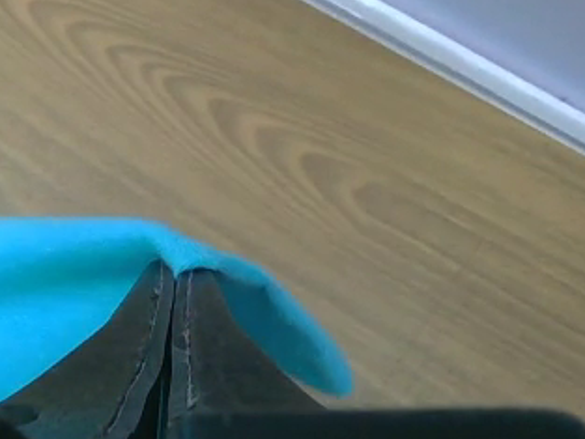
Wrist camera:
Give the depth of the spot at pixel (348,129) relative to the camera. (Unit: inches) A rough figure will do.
Roughly 11 in.
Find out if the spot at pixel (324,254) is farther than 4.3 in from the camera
yes
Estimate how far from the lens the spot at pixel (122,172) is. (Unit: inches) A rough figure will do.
Roughly 11 in.
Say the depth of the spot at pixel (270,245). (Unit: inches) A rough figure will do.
Roughly 11 in from the viewpoint.
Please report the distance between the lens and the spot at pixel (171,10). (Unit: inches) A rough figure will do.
About 12 in from the camera.
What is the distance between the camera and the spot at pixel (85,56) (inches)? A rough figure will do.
11 in from the camera.
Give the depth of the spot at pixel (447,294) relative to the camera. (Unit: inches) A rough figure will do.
11 in or so.
